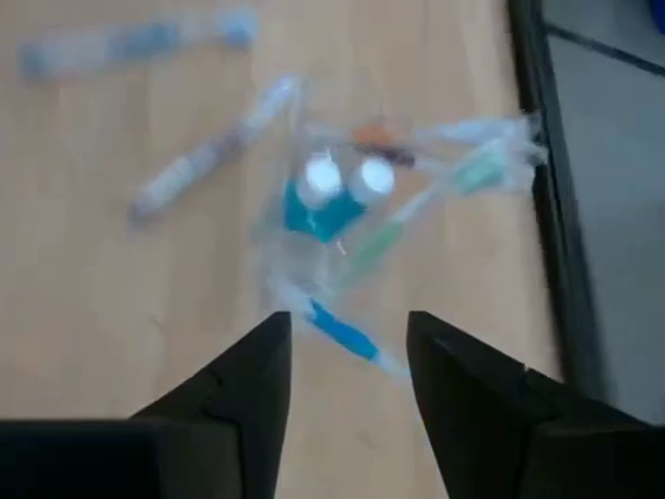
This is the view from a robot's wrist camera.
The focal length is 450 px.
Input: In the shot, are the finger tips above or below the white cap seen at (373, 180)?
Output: Below
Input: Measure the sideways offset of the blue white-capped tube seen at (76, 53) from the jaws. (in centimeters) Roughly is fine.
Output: Left by 18 centimetres
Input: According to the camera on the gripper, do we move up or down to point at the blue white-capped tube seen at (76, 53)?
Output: Up
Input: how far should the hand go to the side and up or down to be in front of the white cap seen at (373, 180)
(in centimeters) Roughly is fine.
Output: Right by 3 centimetres, up by 0 centimetres
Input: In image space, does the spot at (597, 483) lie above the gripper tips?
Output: No
